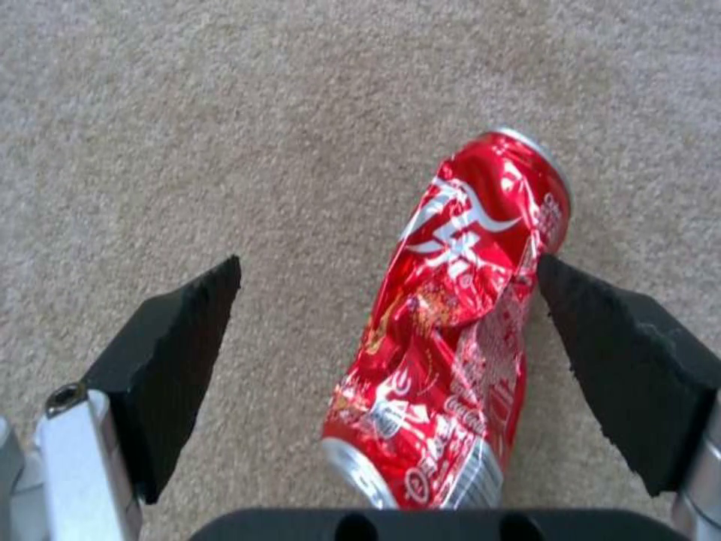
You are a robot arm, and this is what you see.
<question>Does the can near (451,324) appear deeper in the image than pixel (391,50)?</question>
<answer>No.</answer>
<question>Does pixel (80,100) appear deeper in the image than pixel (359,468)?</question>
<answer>Yes.</answer>
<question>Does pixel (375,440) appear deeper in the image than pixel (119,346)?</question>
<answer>Yes.</answer>
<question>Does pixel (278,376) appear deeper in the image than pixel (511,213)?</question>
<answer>Yes.</answer>
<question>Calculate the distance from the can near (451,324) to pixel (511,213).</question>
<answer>Around 47 millimeters, point to point.</answer>
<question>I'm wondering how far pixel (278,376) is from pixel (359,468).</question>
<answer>Best guess: 68 millimeters.</answer>
